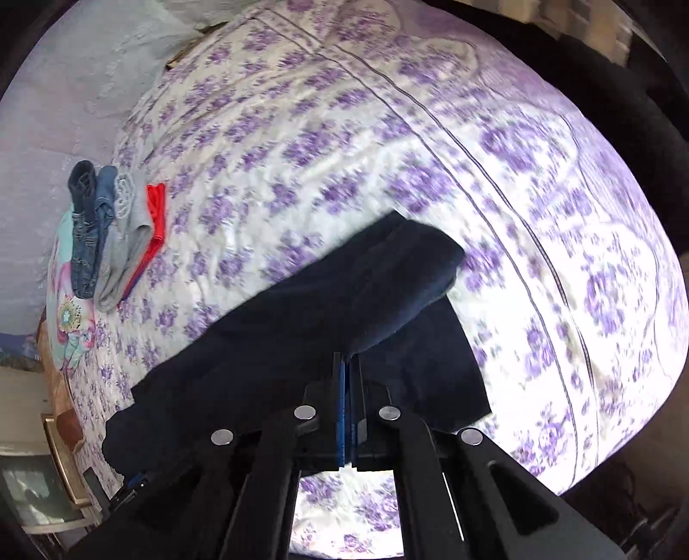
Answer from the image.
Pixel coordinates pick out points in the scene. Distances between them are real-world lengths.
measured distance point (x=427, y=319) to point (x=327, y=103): 327 mm
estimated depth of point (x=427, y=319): 231 mm
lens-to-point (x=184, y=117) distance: 367 mm
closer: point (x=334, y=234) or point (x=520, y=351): point (x=520, y=351)
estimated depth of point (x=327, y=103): 314 mm
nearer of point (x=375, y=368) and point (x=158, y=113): point (x=375, y=368)
